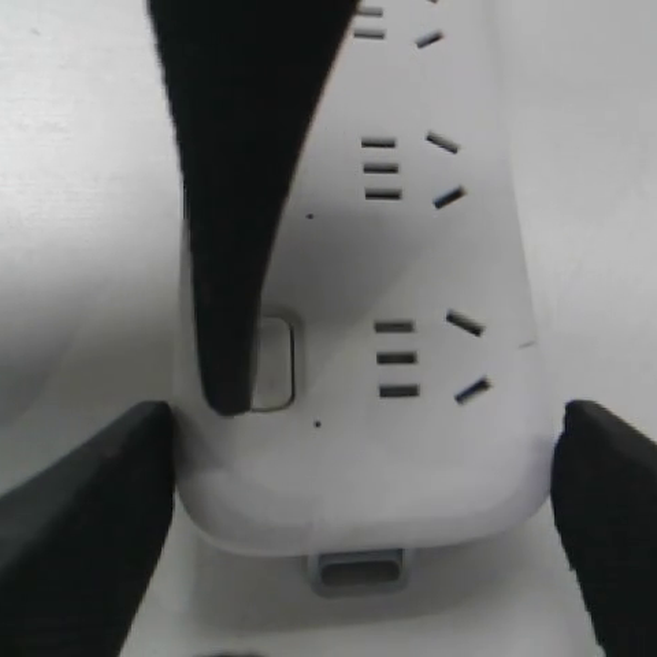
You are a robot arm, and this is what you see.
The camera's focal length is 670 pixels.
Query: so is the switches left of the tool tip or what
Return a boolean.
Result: true
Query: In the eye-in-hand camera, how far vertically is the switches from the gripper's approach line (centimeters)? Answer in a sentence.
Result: The gripper-frame vertical offset from the gripper line to the switches comes out to 1.7 centimeters up.
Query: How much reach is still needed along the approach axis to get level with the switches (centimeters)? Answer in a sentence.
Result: Looking down the gripper's axis, the fingertips are behind the switches by 1.1 centimeters.
